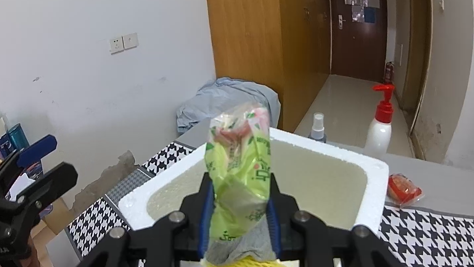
Is the soft green packet located at (237, 151) to the right of the white foam box located at (340, 185) or to the left of it, in the image?

left

Is the small red packet located at (402, 191) on the right-hand or left-hand side of the soft green packet located at (237, 151) in this picture?

right

To get the spray bottle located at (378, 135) onto the small red packet located at (402, 191), is the required image direction down or up?

down

For the white foam box located at (340, 185) to reach the spray bottle, which vertical direction in the image does it need to move?

up

